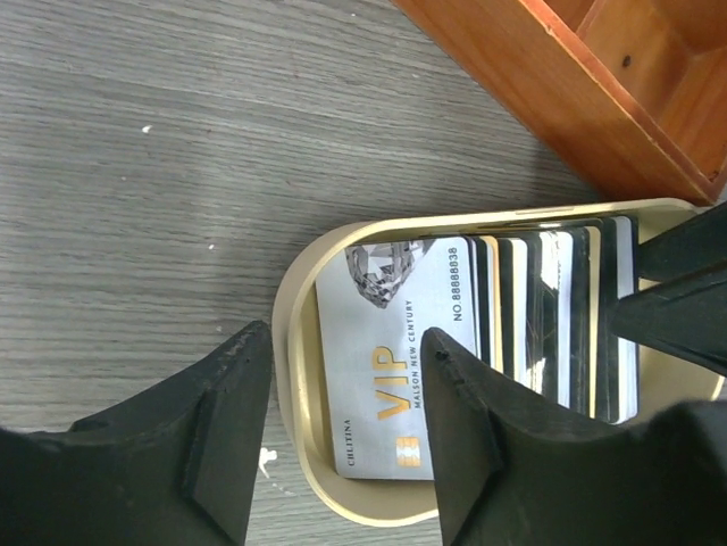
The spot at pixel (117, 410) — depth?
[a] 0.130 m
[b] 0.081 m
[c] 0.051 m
[b] 0.081 m

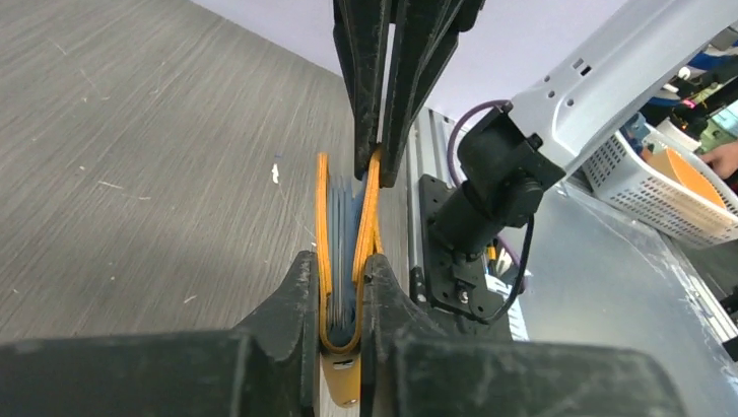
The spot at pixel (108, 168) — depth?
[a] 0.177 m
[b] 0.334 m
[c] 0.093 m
[b] 0.334 m

